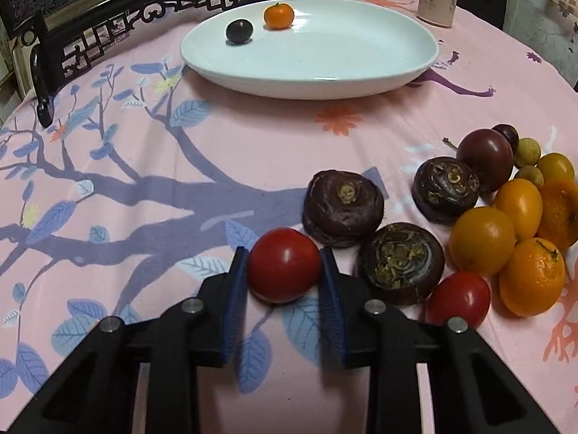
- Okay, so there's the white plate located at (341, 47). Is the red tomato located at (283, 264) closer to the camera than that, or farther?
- Closer.
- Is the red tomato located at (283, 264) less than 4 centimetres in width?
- Yes.
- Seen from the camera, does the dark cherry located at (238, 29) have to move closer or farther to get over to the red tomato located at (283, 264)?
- Closer.
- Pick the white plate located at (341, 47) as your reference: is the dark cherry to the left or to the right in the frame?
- Left.
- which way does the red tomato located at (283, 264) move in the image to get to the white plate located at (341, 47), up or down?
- Up.
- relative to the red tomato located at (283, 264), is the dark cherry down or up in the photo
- Up.
